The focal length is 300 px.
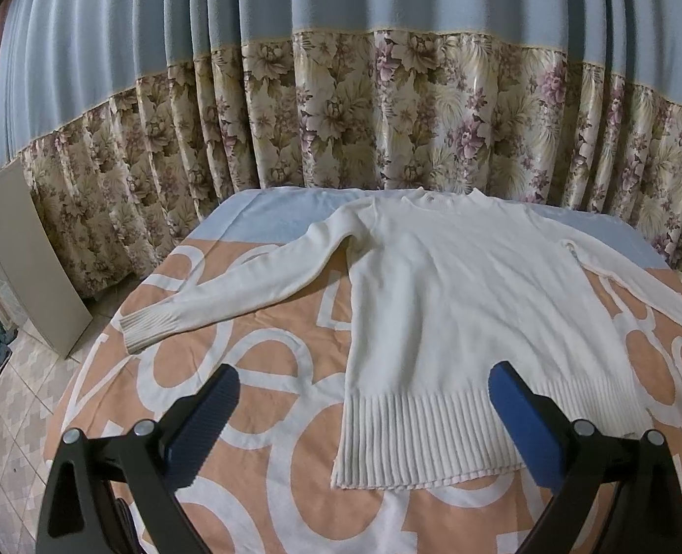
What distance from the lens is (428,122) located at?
2.472 ft

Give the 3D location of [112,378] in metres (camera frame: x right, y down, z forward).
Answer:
(-0.285, 0.124, 0.280)

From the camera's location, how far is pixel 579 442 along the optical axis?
5.2 centimetres

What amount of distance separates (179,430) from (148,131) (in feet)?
3.540

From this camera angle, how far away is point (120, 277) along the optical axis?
134.6 centimetres

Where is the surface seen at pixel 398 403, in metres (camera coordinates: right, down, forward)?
(0.051, 0.116, 0.256)

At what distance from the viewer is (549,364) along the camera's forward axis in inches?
10.16

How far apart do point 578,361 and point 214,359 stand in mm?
416

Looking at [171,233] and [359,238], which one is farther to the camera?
[171,233]

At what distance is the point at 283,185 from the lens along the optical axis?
3.026 feet

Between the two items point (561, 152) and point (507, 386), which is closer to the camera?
point (507, 386)

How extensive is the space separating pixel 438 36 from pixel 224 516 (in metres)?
0.988

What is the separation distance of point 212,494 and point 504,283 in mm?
422

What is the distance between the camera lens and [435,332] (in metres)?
0.320

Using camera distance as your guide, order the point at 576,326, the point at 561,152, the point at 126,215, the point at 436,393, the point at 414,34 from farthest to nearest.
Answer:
the point at 126,215 → the point at 561,152 → the point at 414,34 → the point at 576,326 → the point at 436,393

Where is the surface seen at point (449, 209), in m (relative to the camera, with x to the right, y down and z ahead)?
(0.211, -0.132, 0.555)

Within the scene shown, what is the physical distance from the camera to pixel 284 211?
588mm

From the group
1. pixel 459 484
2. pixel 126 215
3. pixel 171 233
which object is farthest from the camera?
pixel 126 215

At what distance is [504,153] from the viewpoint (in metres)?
0.728

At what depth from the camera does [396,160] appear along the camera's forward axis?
790 millimetres

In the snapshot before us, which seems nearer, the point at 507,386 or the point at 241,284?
the point at 507,386

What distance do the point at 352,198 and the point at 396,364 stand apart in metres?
0.414

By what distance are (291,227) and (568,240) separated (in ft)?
1.645
